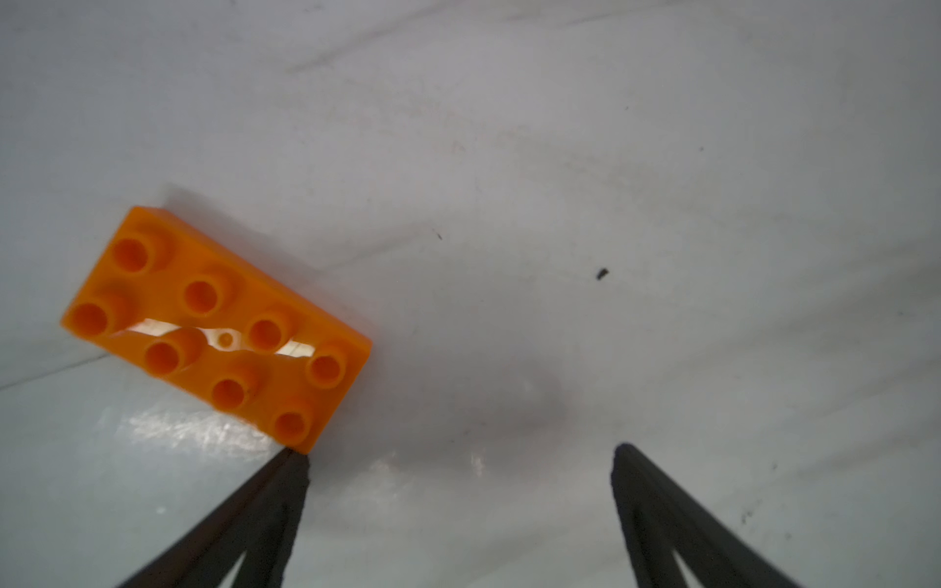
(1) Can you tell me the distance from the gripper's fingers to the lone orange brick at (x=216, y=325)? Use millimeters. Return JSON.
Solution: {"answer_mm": 73}
